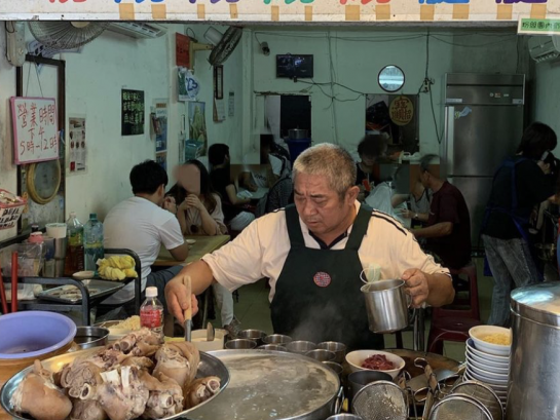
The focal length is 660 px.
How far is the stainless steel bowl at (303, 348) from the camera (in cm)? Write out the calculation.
Endpoints: (286, 344), (316, 348)
True size ≈ 10.4 cm
Apparent size = √((316 − 286)² + (348 − 344)²) = 30 px
Depth = focal length × true size ÷ apparent size = 660 × 10.4 ÷ 30 = 228.8 cm
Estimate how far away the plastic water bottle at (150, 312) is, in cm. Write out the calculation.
Endpoints: (156, 287), (158, 336)
True size ≈ 15.7 cm
Apparent size = √((158 − 156)² + (336 − 287)²) = 49 px
Depth = focal length × true size ÷ apparent size = 660 × 15.7 ÷ 49 = 211.5 cm
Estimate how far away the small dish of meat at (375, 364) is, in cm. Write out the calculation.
Endpoints: (345, 358), (404, 366)
True size ≈ 19.7 cm
Apparent size = √((404 − 345)² + (366 − 358)²) = 60 px
Depth = focal length × true size ÷ apparent size = 660 × 19.7 ÷ 60 = 216.7 cm
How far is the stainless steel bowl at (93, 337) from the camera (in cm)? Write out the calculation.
Endpoints: (74, 337), (107, 337)
True size ≈ 12.1 cm
Apparent size = 107 − 74 = 33 px
Depth = focal length × true size ÷ apparent size = 660 × 12.1 ÷ 33 = 242.0 cm
